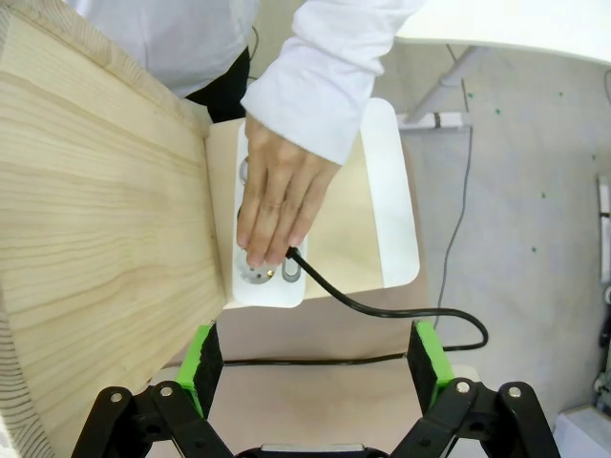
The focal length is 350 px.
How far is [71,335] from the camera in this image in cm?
11.9

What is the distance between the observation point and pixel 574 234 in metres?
1.26

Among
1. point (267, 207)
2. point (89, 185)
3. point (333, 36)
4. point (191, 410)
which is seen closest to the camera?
point (191, 410)

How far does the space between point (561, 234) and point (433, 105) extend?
881mm

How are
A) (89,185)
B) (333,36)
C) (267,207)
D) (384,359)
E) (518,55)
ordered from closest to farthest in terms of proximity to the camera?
1. (89,185)
2. (333,36)
3. (267,207)
4. (384,359)
5. (518,55)

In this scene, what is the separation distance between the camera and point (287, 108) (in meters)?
0.23

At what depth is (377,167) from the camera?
34.5 centimetres

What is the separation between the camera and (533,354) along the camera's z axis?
1278 mm

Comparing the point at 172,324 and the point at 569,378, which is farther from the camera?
the point at 569,378

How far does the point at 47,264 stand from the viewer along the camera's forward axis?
0.366ft

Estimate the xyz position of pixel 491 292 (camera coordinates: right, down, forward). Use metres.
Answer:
(0.766, 0.229, 1.281)

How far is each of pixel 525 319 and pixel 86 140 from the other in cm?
161.1

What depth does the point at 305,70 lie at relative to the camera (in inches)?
8.84

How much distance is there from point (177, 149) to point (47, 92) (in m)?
0.16

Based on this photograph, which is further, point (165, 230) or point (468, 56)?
point (468, 56)

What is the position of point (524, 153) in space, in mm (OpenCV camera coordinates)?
(946, -363, 1261)

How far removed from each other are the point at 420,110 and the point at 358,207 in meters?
0.90

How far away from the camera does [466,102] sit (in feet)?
4.16

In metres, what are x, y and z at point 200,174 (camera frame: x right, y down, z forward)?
(-0.102, -0.061, 0.325)

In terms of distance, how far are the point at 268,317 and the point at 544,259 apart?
1.39 metres

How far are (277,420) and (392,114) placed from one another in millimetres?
400

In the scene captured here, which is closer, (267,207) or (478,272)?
(267,207)

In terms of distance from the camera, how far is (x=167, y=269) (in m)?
0.23
